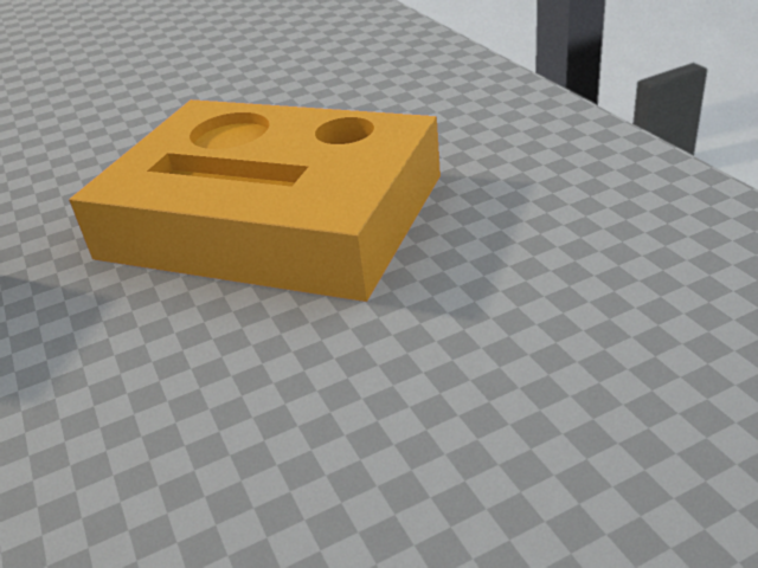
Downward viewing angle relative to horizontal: 37 deg
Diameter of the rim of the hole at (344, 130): 32 millimeters
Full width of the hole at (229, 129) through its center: 44 millimeters
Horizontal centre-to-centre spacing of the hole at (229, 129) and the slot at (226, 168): 45 millimeters
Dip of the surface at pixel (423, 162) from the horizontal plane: 90 deg
